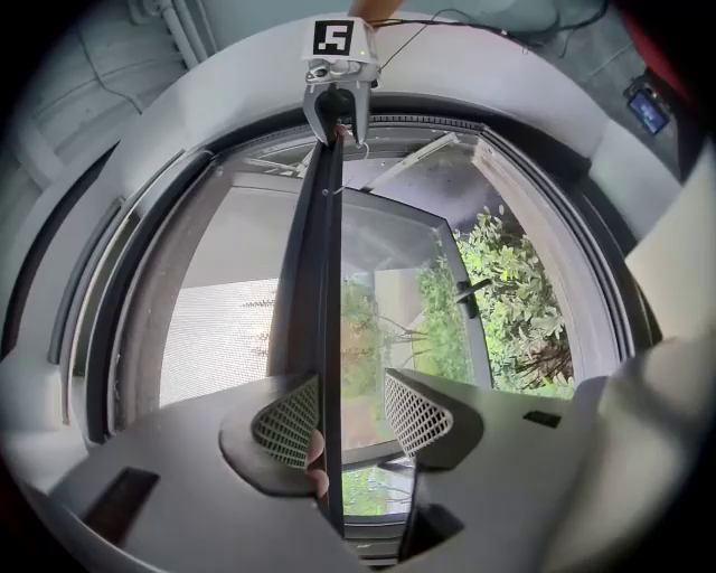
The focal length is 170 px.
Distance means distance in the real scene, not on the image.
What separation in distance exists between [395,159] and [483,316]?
0.62 meters

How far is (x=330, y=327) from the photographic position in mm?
121

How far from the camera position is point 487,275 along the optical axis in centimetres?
52.7

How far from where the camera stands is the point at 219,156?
319 mm

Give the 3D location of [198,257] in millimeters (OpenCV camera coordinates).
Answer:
(-343, -62, 289)

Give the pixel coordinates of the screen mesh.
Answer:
(218,336)

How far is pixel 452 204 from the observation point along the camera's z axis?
0.61m

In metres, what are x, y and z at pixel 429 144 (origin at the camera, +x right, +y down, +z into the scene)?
(0.201, -0.388, 0.363)

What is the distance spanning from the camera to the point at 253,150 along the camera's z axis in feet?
1.10

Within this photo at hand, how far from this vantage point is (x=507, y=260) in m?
0.43

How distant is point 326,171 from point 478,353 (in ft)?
1.83

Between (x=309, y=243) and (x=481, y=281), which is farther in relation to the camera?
(x=481, y=281)

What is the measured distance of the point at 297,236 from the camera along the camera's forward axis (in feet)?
0.45

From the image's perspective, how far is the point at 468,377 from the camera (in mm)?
408

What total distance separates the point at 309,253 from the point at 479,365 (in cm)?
53.2

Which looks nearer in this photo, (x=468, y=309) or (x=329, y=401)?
(x=329, y=401)

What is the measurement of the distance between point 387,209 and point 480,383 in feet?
2.00

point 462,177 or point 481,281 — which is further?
point 462,177
